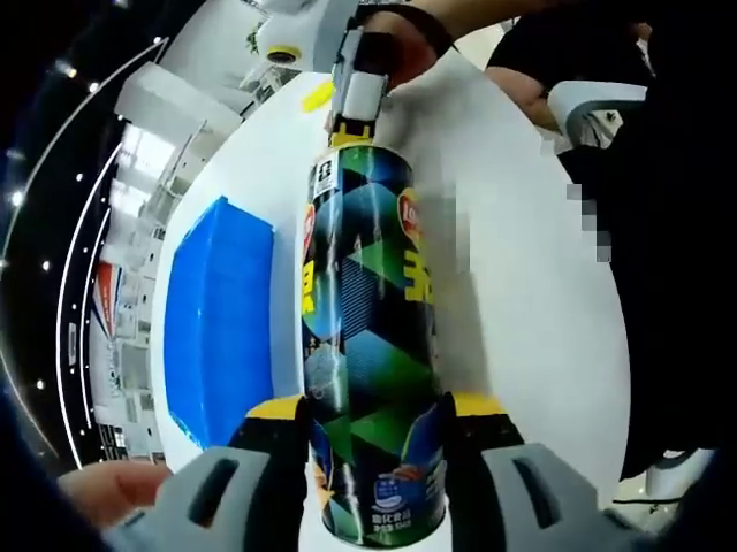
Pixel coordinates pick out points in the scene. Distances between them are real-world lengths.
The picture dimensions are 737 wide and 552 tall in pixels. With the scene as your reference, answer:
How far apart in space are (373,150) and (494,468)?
0.148 meters

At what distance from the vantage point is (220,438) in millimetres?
133

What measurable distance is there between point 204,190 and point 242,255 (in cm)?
56.6

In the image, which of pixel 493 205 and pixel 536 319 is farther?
pixel 493 205

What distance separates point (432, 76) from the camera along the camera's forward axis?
203mm

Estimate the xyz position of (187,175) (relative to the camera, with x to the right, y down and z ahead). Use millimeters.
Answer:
(-2160, -1189, 1939)

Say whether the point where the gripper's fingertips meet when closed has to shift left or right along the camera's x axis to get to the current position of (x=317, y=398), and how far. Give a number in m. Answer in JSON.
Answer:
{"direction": "left", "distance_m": 0.022}

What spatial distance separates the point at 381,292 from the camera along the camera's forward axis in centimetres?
9.6

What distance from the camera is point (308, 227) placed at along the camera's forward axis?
4.54 inches

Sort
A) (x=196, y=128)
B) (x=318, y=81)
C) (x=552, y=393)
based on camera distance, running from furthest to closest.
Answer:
1. (x=196, y=128)
2. (x=318, y=81)
3. (x=552, y=393)

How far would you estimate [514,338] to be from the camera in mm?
123

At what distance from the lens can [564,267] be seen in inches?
4.50

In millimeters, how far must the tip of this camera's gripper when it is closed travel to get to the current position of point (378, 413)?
43

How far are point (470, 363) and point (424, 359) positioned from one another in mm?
55

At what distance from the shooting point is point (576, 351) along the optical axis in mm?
100

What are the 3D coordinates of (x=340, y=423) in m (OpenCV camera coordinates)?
(-0.014, 0.055, 0.081)

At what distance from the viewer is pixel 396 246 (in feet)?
0.343

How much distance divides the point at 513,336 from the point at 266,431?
132 mm

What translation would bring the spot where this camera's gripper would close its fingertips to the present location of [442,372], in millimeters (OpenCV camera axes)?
(43, 6, 15)

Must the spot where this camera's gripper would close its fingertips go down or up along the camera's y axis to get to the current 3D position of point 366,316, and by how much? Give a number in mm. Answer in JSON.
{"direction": "up", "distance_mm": 36}

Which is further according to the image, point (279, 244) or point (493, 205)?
point (279, 244)

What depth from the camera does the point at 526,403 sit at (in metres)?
0.108

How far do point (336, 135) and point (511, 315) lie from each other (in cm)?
15.8

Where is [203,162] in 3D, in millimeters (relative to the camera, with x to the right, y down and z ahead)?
(-2138, -1441, 2161)

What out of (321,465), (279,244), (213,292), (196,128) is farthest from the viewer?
(196,128)

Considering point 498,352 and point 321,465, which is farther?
point 498,352

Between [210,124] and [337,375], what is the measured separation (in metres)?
4.307
